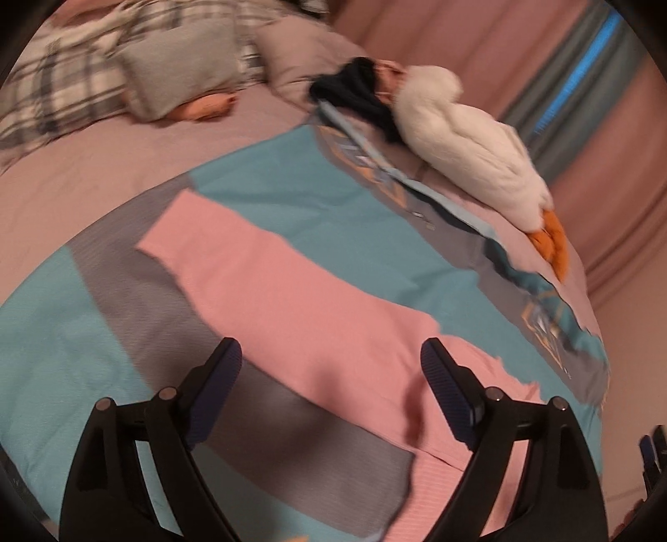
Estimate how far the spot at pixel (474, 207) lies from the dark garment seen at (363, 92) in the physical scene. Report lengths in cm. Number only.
34.6
